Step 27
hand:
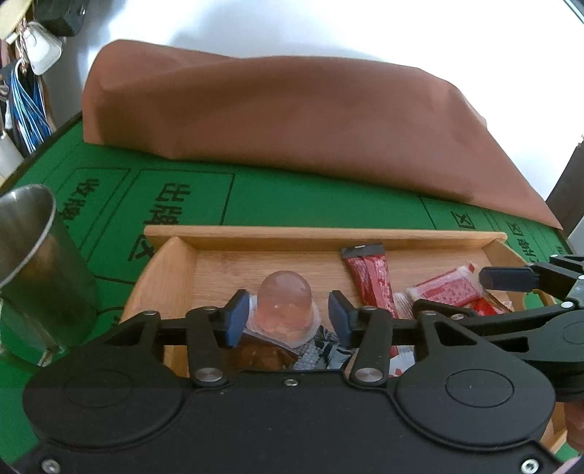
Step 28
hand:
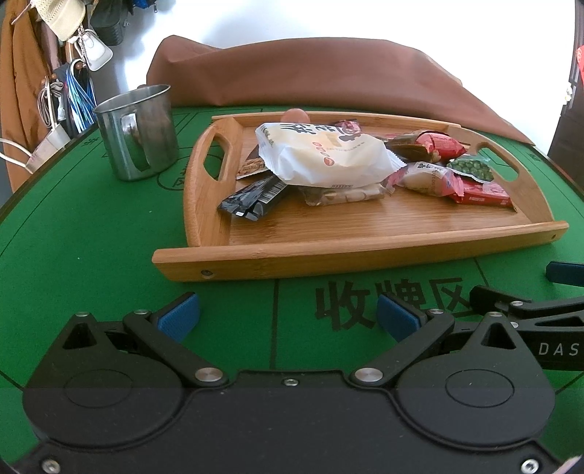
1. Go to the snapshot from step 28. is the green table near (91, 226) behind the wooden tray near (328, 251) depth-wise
Yes
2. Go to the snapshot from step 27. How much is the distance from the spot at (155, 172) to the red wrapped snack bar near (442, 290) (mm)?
Somewhere around 318 mm.
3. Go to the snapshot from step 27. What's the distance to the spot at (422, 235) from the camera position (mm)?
About 230 mm.
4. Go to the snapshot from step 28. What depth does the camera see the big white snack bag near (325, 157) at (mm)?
It's roughly 176 mm from the lens.
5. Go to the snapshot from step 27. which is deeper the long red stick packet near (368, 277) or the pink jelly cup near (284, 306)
The long red stick packet is further.
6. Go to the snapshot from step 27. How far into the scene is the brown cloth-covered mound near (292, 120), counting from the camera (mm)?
Close to 309 mm.
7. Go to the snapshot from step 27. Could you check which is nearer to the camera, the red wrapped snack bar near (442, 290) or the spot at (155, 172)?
the red wrapped snack bar near (442, 290)
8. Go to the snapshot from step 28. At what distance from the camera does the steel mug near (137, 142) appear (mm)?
Close to 217 mm.
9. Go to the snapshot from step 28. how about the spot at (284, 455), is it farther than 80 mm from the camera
No
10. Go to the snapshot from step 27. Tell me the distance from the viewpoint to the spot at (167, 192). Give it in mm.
Approximately 267 mm.
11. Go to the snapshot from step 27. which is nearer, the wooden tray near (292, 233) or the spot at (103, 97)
The nearer one is the wooden tray near (292, 233).
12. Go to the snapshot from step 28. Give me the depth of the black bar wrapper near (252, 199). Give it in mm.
Roughly 191 mm.
